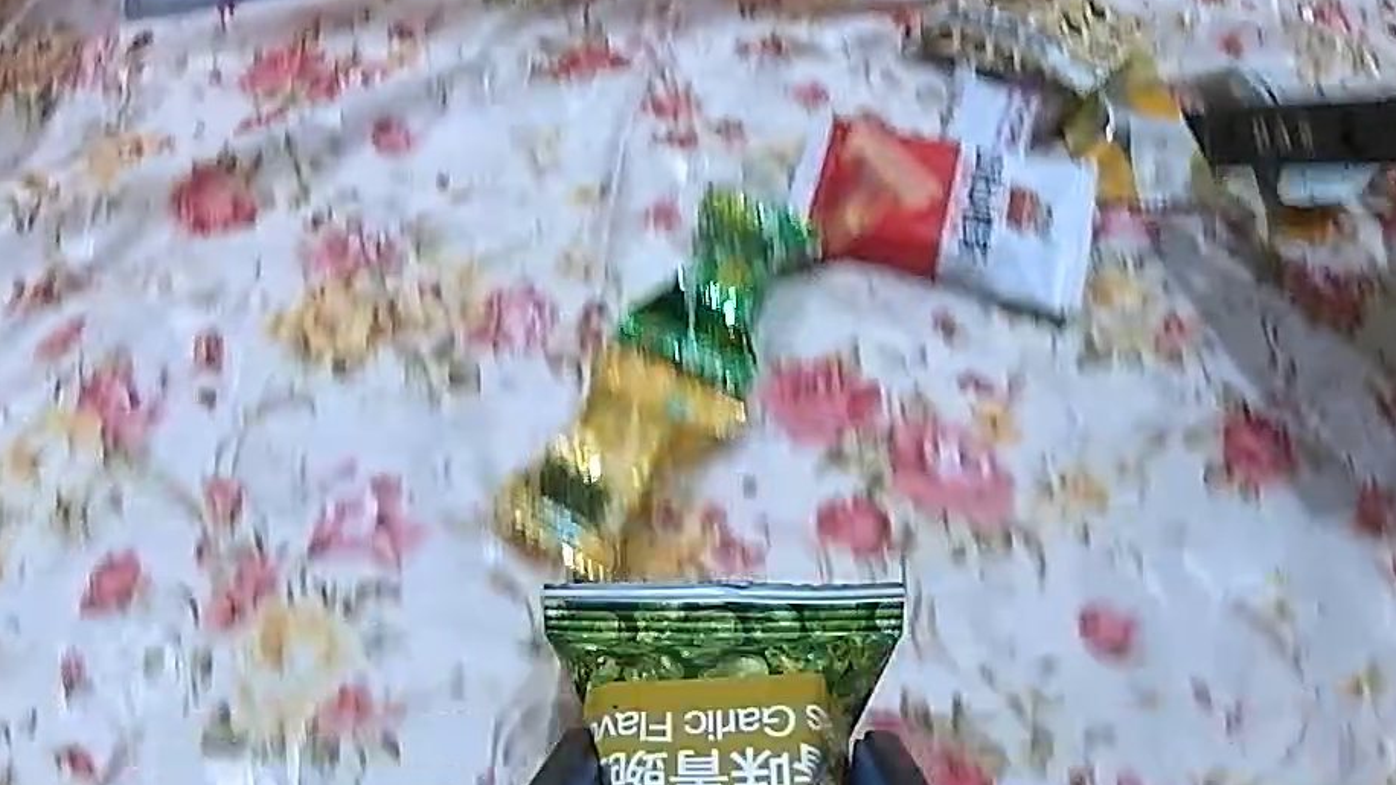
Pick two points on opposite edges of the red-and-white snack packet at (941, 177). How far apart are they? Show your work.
Actual size ≈ 7.7 cm
Edge pixels: (816, 144), (1094, 218)
Size in the image = √((1094 − 816)² + (218 − 144)²) = 288 px
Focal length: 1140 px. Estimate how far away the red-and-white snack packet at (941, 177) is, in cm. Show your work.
Depth = focal length × actual size / size in the image = 1140 × 7.7 / 288 = 30.5 cm
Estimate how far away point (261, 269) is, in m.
0.27
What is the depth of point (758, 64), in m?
0.34
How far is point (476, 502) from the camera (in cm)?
23.7
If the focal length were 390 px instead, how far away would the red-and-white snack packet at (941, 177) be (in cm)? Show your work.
Depth = focal length × actual size / size in the image = 390 × 7.7 / 288 = 10.4 cm
